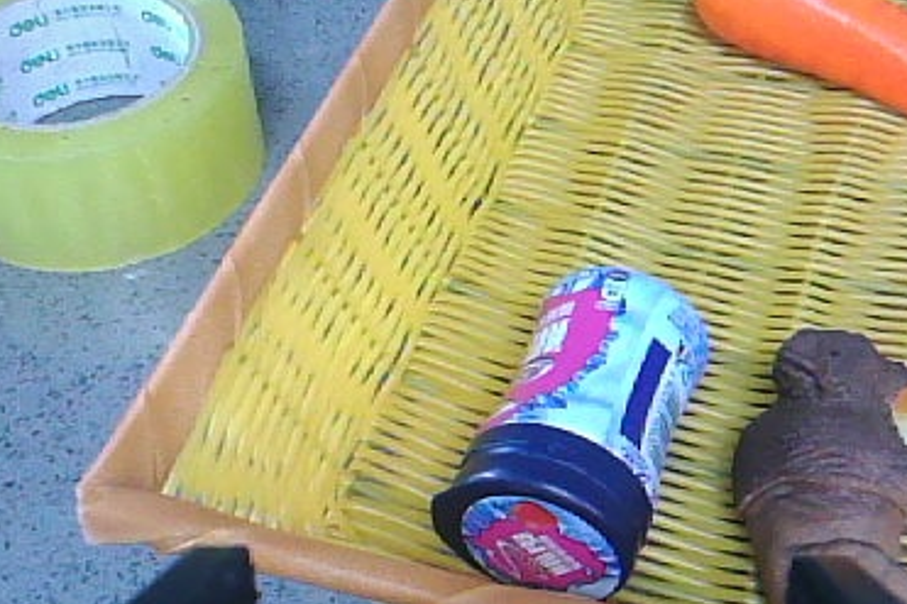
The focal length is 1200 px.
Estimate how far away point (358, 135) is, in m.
0.332
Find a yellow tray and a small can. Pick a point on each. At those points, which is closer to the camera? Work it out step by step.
Yellow tray: at (531, 123), depth ≈ 42.7 cm
Small can: at (546, 507), depth ≈ 26.9 cm
Compare the depths: 26.9 < 42.7
Closer: small can
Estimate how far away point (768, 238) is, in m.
0.394
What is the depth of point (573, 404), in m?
0.284
